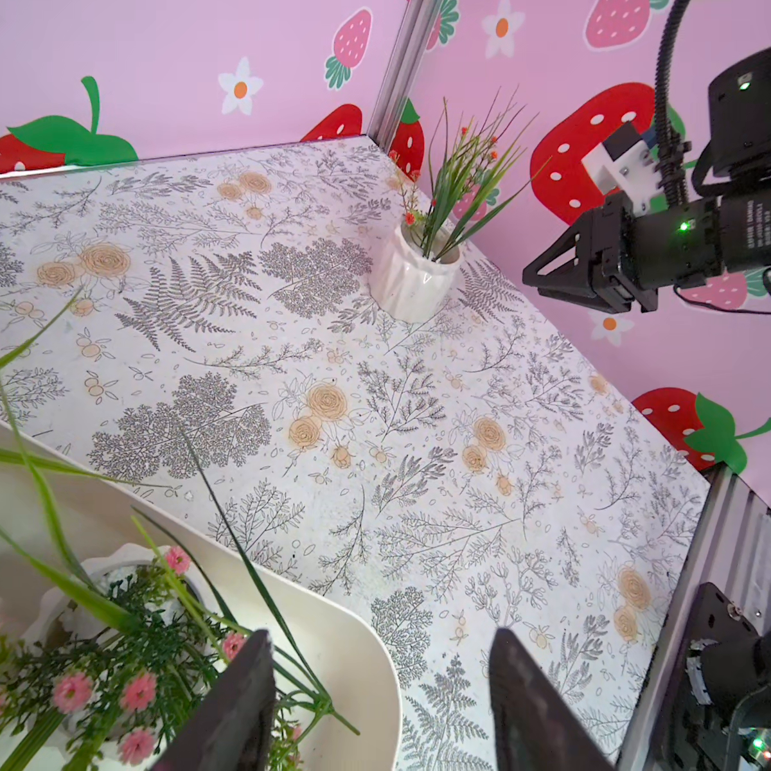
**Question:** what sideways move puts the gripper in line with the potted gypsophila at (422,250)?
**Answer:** right 3.7 cm

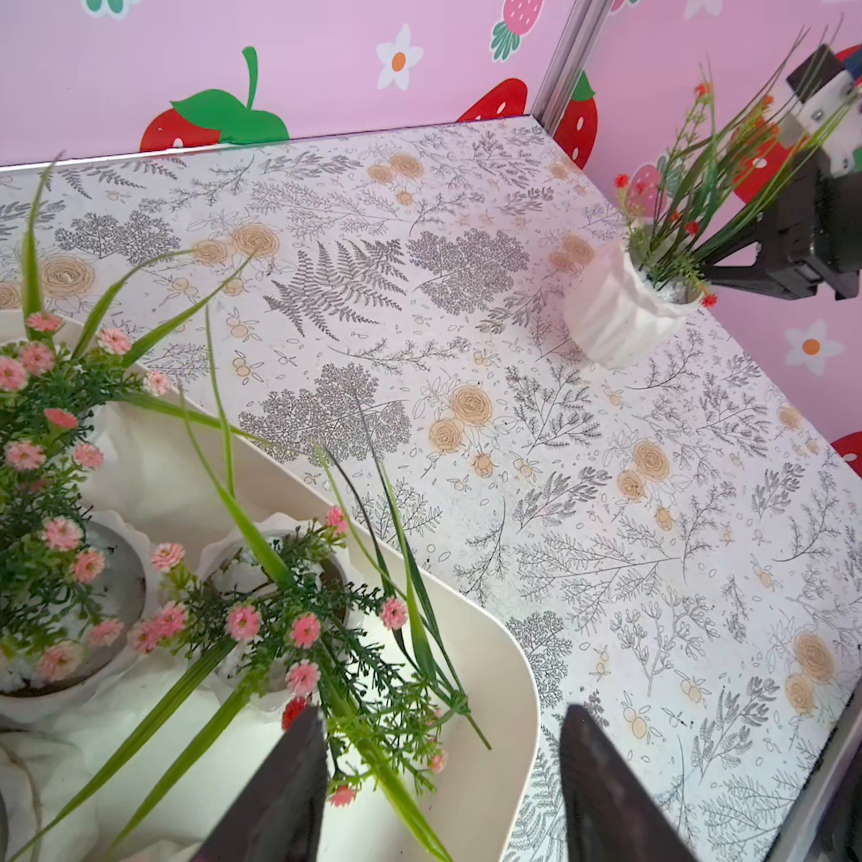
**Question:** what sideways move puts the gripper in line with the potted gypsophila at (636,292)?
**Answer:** right 14.9 cm

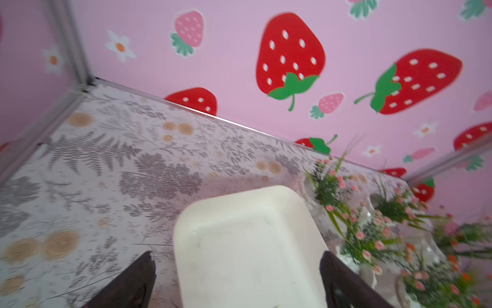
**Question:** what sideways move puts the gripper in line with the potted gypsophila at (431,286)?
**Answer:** right 31.9 cm

